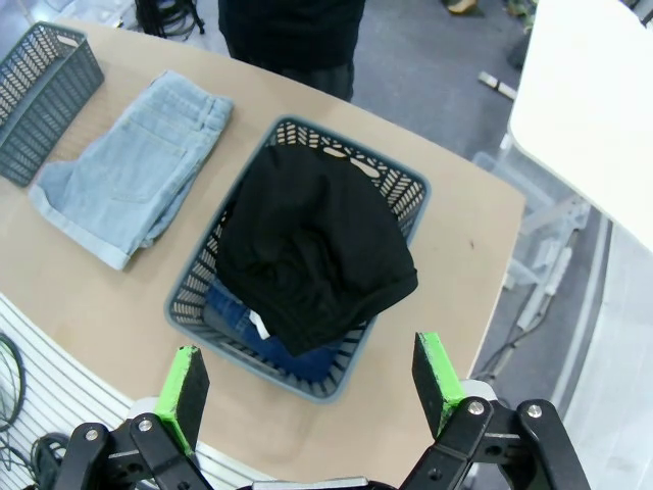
Determine whether the point at 423,437 is positioned at a distance of less than 80 cm from the camera. Return a boolean.
true
Determine whether the dark blue denim at 240,325 is positioned at a distance of less than 100 cm from the camera. Return a boolean.
true
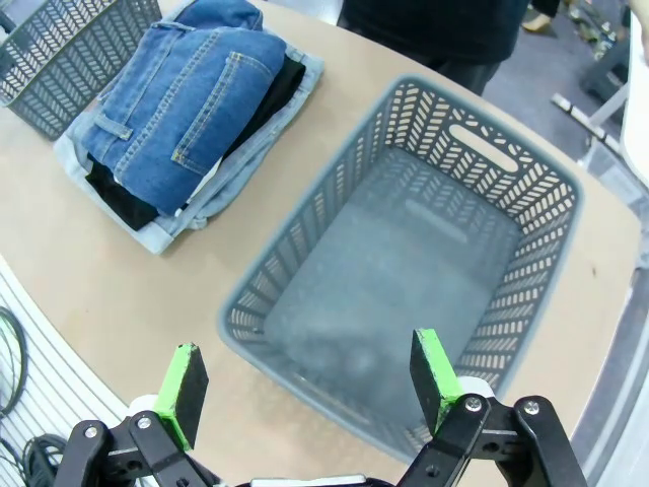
Determine whether the dark blue denim bottoms at 184,101 is positioned at a distance of less than 20 cm from the camera. Return a boolean.
false
Determine whether the point at 552,249 is positioned at a distance of less than 20 cm from the camera. Return a boolean.
false
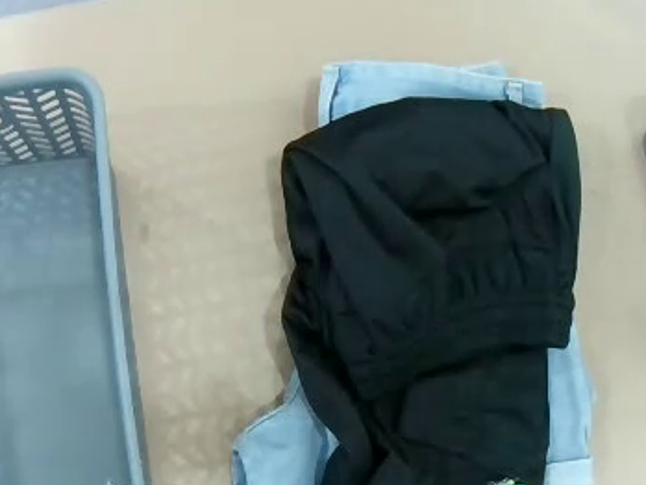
Determine whether the point at 250,413 is positioned at a distance of less than 20 cm from the camera. Return a boolean.
false
Determine whether the table at 200,310 is positioned at a distance of less than 27 cm from the camera. Return a boolean.
false
